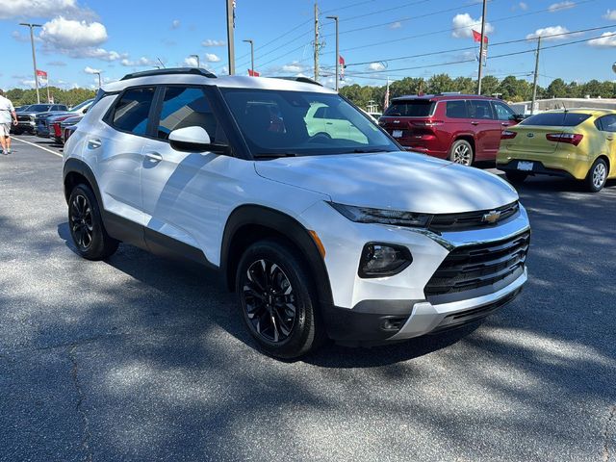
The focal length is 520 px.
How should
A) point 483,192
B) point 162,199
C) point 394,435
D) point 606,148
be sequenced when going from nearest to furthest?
1. point 394,435
2. point 483,192
3. point 162,199
4. point 606,148

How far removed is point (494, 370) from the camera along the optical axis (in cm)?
324

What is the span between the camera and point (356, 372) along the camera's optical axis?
10.5ft

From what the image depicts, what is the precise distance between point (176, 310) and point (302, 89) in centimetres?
212

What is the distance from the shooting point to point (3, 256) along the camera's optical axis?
548cm

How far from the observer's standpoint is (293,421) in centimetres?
270

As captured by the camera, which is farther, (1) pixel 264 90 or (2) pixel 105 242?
(2) pixel 105 242

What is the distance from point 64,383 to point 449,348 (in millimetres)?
2447

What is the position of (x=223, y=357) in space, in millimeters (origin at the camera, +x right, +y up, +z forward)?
(-548, -823, 3355)

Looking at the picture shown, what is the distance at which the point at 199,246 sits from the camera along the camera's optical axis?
3.71 metres

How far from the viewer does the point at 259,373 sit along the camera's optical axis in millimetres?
3156

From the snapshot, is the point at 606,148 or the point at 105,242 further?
the point at 606,148

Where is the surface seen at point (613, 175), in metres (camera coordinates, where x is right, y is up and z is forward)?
(6.07, 1.10, 10.24)

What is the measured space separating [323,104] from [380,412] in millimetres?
2649

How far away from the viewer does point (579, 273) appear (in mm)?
5082

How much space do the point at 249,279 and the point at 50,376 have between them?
132cm

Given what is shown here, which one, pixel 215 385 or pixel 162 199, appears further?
pixel 162 199

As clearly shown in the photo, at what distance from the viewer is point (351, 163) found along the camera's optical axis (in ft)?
11.1

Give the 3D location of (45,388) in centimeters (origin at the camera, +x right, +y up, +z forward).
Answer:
(-151, -90, 296)

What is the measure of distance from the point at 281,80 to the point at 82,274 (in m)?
2.63

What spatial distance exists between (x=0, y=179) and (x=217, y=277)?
924 cm

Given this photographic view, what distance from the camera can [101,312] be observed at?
405cm

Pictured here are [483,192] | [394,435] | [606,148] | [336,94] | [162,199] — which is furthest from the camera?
[606,148]
